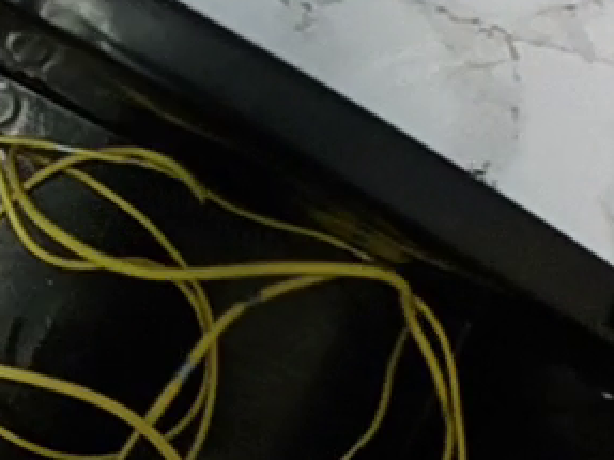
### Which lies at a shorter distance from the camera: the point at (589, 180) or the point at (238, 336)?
point at (238, 336)

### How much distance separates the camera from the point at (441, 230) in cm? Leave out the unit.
8.6

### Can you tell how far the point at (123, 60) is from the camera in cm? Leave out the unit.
7.4

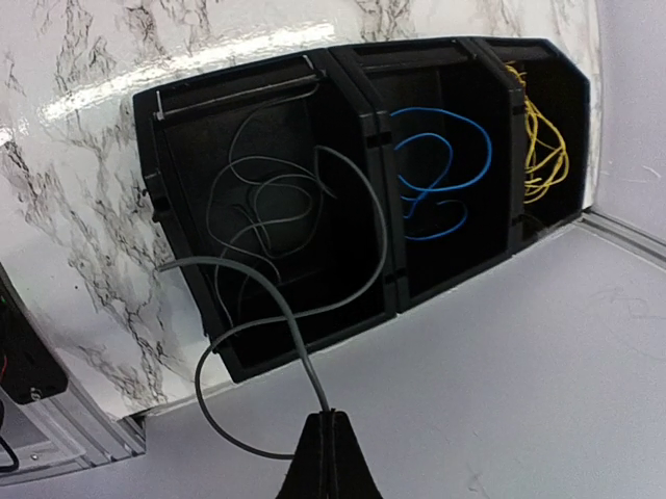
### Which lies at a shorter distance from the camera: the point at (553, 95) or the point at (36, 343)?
point at (36, 343)

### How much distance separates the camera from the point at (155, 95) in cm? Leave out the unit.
17.1

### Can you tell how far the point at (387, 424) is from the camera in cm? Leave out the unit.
30.2

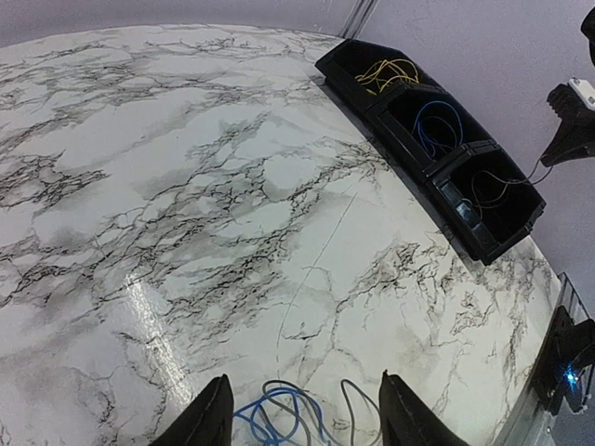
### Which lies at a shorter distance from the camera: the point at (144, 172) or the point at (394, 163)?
point at (144, 172)

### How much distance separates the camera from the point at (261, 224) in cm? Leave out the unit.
25.8

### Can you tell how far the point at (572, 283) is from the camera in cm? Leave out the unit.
45.6

